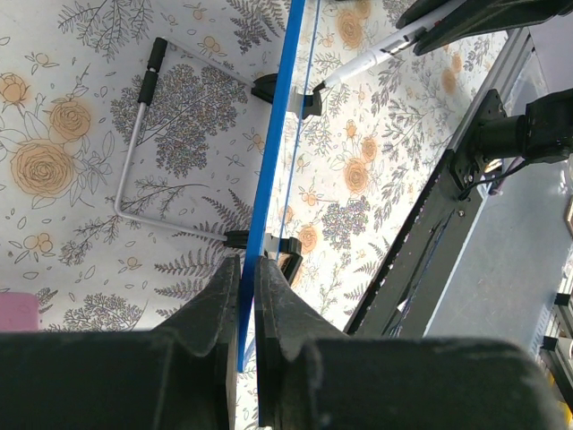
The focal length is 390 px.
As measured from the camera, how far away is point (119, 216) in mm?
289

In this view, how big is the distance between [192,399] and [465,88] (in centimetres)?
68.9

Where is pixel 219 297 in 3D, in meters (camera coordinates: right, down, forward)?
(-0.017, 0.021, 0.095)

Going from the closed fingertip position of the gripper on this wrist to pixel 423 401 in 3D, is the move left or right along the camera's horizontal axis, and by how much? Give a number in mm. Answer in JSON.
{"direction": "right", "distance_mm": 24}

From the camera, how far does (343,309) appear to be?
451 mm

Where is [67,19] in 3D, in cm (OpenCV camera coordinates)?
(-15.8, -14.2, 26.6)

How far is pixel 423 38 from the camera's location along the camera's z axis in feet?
0.673

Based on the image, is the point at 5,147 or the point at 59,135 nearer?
the point at 5,147

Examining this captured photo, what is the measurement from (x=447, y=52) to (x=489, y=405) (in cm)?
65.9

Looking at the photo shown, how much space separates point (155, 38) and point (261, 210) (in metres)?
0.235

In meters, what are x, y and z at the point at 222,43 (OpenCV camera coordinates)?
(-0.059, -0.156, 0.347)

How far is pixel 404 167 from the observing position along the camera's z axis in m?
0.525

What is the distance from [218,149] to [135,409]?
328 millimetres

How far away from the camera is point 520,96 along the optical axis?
76.3 cm

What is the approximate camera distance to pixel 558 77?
2.730ft

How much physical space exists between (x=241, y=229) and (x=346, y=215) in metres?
0.145

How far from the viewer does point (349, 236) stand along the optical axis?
17.98 inches

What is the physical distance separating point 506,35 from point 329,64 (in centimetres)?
48.1

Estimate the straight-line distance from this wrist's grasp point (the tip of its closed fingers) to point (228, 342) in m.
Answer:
0.082

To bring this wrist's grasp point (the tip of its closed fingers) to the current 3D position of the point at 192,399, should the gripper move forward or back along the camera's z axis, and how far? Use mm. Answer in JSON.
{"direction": "back", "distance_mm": 103}

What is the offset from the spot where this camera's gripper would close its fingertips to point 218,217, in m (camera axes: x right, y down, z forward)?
(-0.048, -0.018, 0.197)

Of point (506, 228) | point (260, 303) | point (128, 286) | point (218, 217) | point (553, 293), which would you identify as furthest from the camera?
point (553, 293)

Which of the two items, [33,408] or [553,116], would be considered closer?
[33,408]

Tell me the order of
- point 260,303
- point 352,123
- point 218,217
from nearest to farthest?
point 260,303 < point 218,217 < point 352,123

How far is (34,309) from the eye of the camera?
0.251 m

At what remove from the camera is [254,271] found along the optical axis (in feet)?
0.402

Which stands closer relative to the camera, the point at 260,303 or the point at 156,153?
the point at 260,303
